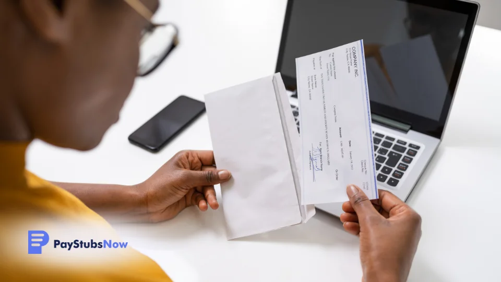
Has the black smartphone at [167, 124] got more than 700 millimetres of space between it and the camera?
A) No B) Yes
B) Yes
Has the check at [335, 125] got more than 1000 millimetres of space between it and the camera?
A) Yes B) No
B) No
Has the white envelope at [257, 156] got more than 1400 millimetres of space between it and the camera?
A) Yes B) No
B) No
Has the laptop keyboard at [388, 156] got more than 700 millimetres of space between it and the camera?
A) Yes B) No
A) Yes
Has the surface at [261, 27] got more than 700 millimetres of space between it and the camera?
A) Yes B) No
A) Yes
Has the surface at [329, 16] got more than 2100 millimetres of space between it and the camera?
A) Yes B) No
B) No
